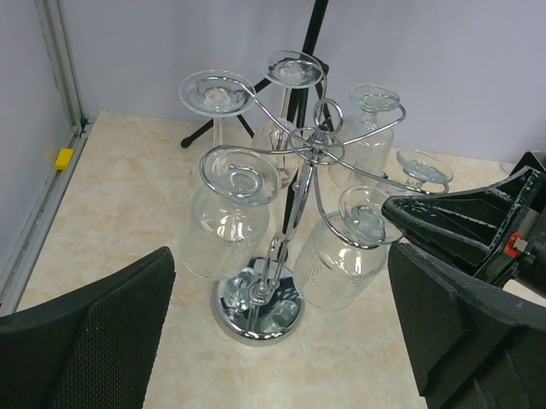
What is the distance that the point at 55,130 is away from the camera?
74.3 cm

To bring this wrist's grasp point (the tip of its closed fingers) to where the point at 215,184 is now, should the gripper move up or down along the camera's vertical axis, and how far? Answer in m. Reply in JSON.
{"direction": "up", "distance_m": 0.034}

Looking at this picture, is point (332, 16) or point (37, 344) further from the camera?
point (332, 16)

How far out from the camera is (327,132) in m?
0.34

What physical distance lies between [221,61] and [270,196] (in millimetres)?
563

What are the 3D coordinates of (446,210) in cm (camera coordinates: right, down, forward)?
(13.1, 0.4, 27.2)

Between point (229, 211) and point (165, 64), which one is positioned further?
point (165, 64)

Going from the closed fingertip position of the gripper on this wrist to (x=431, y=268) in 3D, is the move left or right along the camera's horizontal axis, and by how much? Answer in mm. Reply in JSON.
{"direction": "right", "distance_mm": 43}

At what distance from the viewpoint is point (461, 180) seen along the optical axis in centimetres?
91.6

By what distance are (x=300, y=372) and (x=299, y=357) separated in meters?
0.02

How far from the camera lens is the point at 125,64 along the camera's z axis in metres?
0.75

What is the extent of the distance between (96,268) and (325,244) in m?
0.43

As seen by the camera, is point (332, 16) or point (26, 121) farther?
point (332, 16)

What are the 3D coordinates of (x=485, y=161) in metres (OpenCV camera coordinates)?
(0.588, -0.119, 0.995)

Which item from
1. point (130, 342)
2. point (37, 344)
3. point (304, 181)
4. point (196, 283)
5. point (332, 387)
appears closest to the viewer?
point (37, 344)

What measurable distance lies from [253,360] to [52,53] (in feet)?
2.14

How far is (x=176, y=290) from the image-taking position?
57.3 cm

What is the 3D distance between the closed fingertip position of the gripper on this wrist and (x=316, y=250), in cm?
14.5

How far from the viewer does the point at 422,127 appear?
0.91m

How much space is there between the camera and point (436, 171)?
0.34 meters

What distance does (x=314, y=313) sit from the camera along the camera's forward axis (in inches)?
23.33

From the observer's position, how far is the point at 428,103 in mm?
864

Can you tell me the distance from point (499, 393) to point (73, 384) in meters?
0.09

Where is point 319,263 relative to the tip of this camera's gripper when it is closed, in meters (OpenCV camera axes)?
(0.032, 0.027, 0.141)

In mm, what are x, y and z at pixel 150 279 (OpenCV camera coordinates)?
(-39, 24, 120)

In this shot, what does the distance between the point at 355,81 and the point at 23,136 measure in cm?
64.6

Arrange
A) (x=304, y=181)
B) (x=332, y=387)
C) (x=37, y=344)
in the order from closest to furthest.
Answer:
(x=37, y=344) → (x=304, y=181) → (x=332, y=387)
